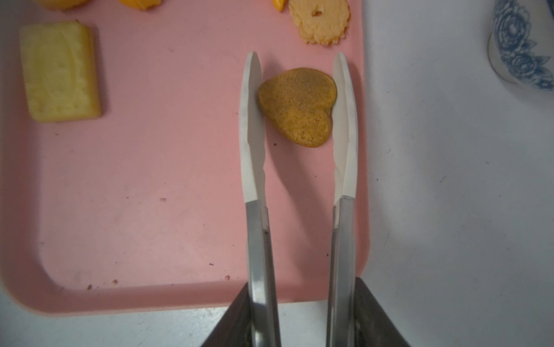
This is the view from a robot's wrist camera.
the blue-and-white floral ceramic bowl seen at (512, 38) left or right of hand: Right
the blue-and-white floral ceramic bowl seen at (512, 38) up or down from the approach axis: Up
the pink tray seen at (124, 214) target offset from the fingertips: Left 10.8 cm / up 1.4 cm / forward 3.9 cm
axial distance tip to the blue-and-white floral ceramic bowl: 9.5 cm
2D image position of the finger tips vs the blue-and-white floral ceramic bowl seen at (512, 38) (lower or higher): Lower
